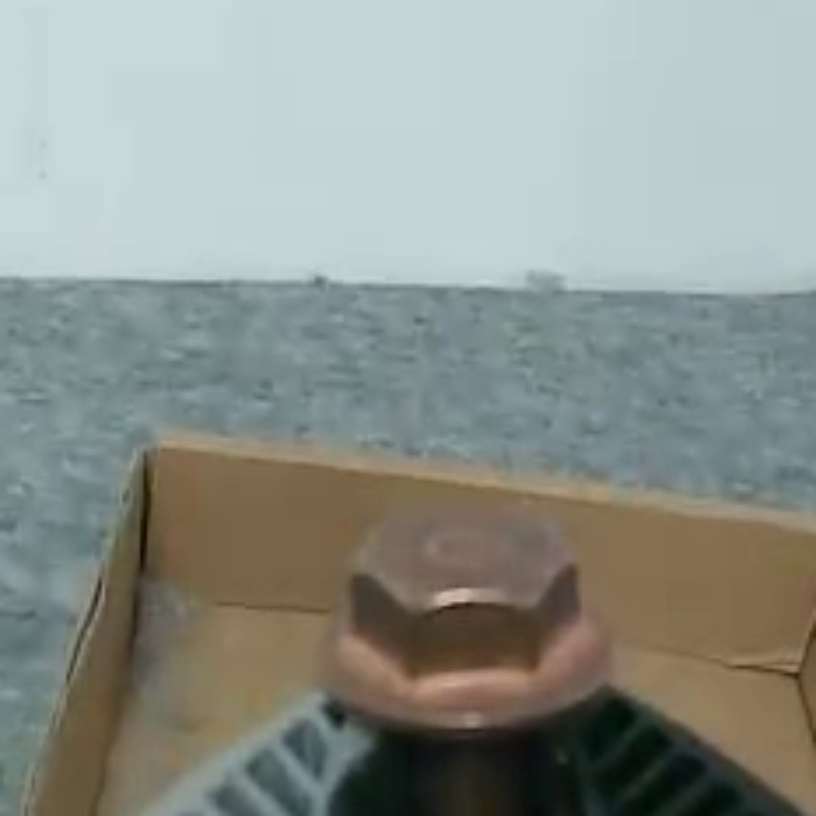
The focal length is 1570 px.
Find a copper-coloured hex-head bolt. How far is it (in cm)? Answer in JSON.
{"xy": [464, 635], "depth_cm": 11.4}
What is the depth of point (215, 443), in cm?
35.1
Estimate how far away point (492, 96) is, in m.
0.49
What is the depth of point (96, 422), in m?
0.42
